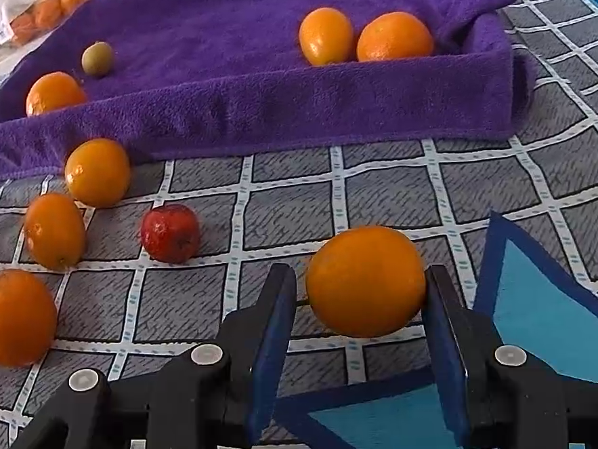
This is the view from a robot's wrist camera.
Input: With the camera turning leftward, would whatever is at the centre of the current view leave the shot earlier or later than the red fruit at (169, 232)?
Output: Earlier.
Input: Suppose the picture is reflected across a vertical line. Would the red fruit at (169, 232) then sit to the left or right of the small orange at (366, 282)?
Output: Right.
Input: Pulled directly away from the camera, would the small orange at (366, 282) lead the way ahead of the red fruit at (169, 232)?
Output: No.
